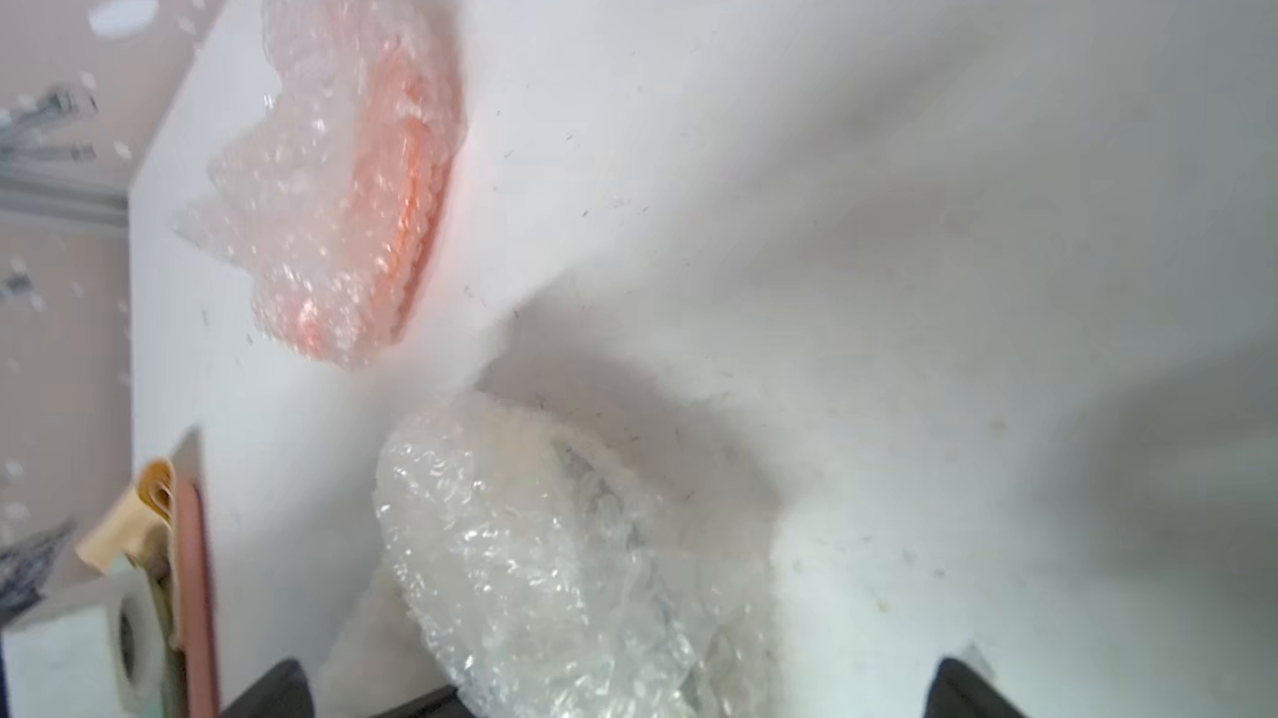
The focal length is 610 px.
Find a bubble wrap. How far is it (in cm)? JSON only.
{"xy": [590, 633], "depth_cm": 13.9}
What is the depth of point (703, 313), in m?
0.175
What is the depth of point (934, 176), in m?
0.138
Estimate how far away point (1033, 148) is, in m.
0.126
